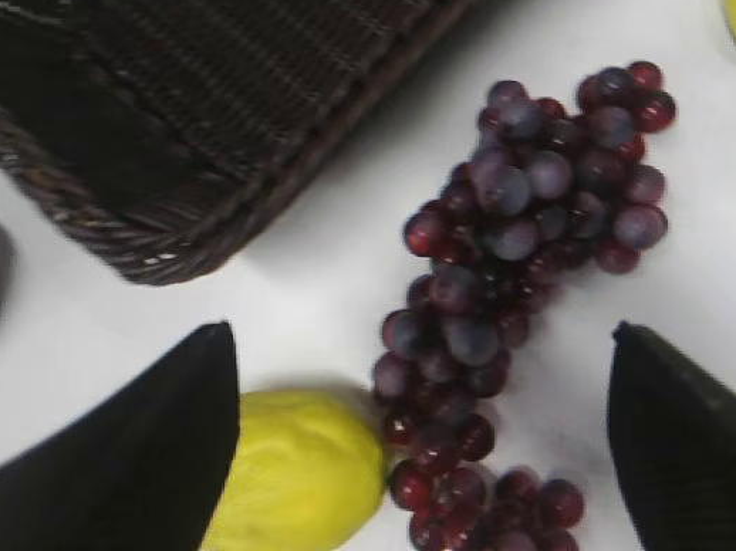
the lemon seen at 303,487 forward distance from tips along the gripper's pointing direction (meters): 0.082
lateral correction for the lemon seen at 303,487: left
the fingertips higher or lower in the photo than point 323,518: higher
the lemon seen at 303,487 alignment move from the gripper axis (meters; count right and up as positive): (-0.038, -0.101)
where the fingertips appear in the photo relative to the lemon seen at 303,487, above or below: above
